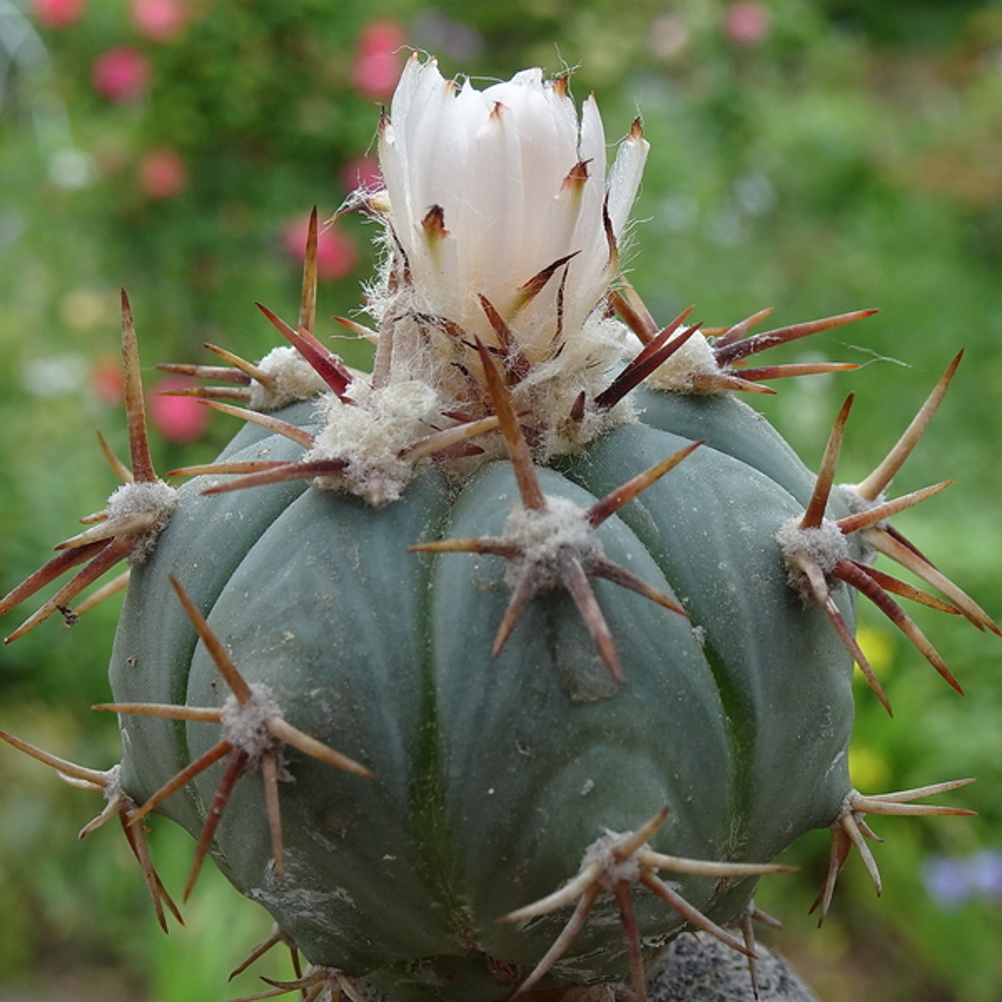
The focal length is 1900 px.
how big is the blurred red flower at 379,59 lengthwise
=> around 5.0 centimeters
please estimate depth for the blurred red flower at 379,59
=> around 122.3 centimeters
